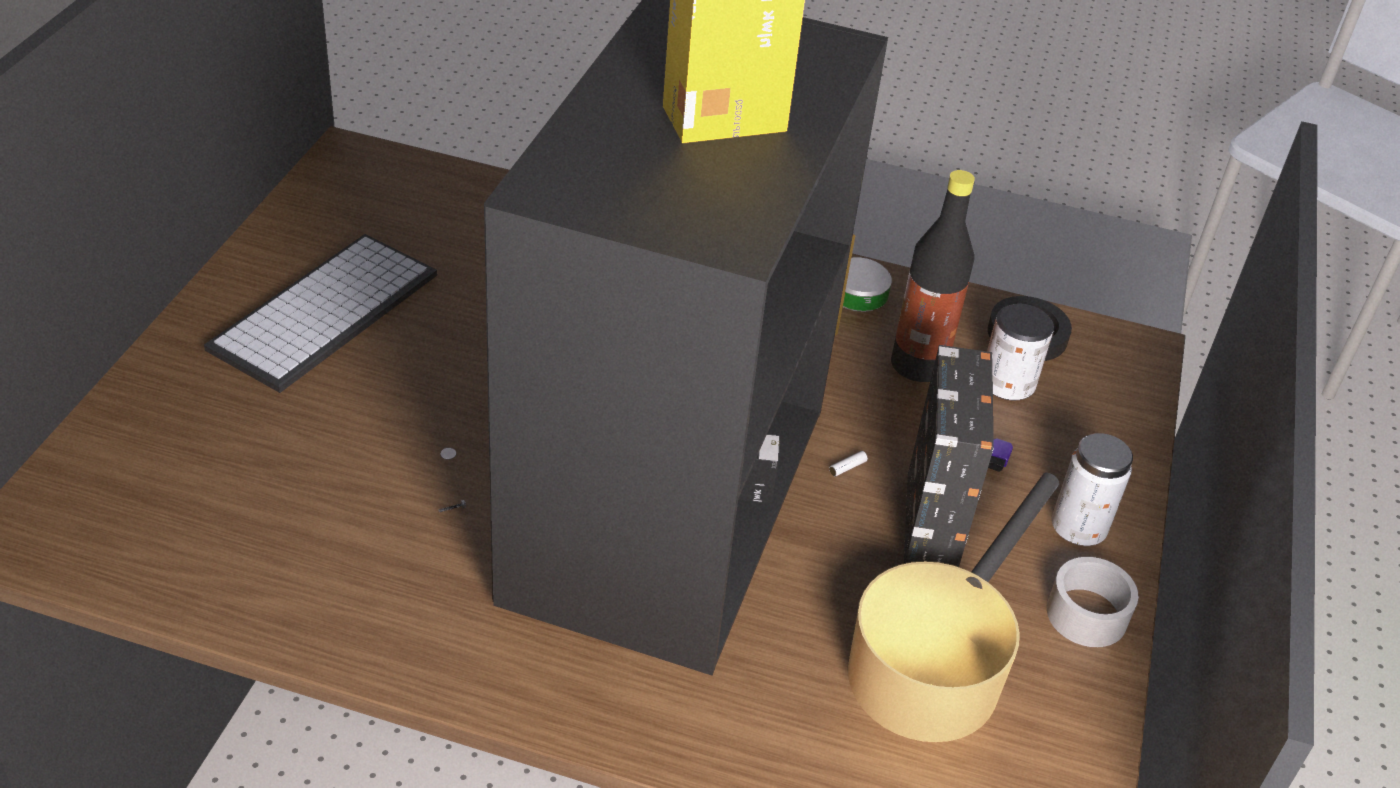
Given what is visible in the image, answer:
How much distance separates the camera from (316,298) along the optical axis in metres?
2.05

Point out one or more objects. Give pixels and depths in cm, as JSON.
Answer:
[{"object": "bottle", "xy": [936, 285], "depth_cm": 193.5}, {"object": "can", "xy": [866, 285], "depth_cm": 213.0}]

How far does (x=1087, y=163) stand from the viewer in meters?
4.03

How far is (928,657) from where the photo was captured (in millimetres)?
1702

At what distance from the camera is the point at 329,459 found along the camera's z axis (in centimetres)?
185.7

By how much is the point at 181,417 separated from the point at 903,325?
0.91 meters

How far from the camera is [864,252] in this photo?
10.478 ft

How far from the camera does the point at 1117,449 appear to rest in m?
1.79

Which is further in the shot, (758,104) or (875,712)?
(875,712)

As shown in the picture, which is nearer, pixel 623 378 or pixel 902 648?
pixel 623 378

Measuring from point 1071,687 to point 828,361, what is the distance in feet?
1.61

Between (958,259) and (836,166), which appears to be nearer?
(836,166)

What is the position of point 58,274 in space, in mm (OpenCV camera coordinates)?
(-740, -138, 1785)

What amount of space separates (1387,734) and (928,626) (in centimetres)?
143.9

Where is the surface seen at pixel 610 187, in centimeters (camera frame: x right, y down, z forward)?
(-8.0, -18.5, 138.2)

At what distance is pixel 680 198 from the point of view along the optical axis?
1.38m

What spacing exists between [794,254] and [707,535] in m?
0.40

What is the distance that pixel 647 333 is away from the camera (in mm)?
1380
